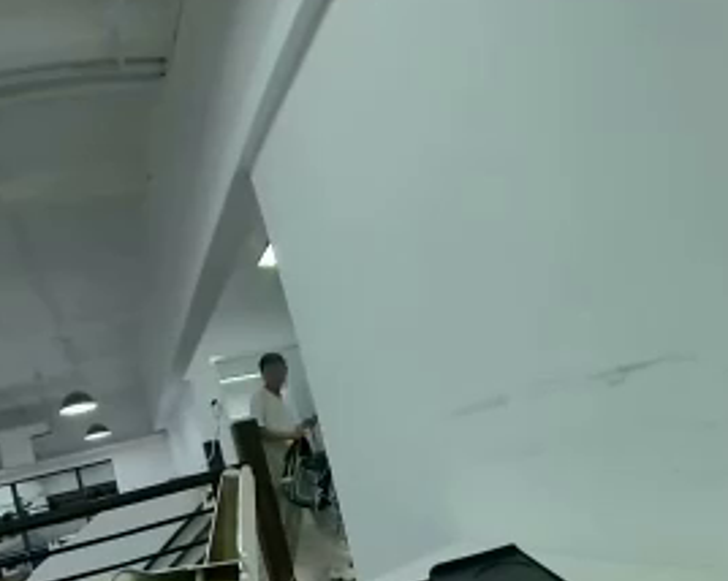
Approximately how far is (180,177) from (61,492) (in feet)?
15.85

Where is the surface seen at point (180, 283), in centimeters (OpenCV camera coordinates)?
(-130.1, -10.3, 285.3)

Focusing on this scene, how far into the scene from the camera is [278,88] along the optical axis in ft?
4.50

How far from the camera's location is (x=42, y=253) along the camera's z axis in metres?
3.41

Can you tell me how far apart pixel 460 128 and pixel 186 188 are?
2.00 meters

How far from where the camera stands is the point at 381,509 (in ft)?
3.59

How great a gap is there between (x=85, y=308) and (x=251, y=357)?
7.496 feet

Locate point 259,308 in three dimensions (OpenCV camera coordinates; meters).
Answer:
(-1.297, 0.188, 5.169)

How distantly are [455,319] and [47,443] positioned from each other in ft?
20.61

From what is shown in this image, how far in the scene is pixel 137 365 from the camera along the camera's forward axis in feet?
16.69

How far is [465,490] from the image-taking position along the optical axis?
2.758 feet

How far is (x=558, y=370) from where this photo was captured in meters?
0.69

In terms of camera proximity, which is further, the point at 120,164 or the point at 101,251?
the point at 101,251

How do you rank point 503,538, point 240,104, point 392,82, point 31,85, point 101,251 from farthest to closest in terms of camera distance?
1. point 101,251
2. point 31,85
3. point 240,104
4. point 392,82
5. point 503,538

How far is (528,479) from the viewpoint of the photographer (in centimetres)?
71.7

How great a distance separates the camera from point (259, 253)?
438.0cm

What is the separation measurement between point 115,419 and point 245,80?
5.14 m

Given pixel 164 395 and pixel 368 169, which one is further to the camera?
pixel 164 395

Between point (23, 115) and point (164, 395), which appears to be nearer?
point (23, 115)

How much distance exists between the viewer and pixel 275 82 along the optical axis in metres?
1.35

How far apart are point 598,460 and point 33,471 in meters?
6.49

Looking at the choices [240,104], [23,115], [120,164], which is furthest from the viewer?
[120,164]

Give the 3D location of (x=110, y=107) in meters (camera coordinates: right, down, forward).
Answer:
(-1.692, -1.444, 2.680)
